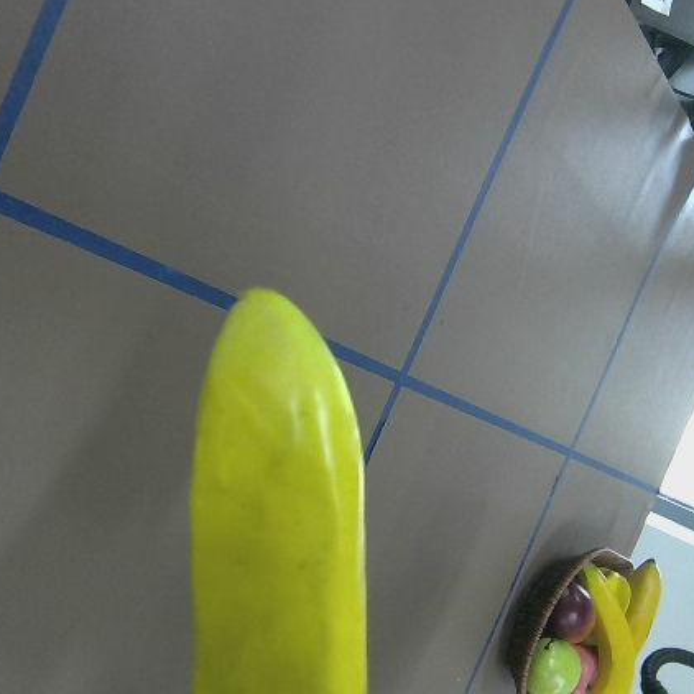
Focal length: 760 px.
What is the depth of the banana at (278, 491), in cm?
15.6
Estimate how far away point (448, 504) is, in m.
0.745
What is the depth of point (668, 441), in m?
1.138
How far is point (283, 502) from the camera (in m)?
0.147
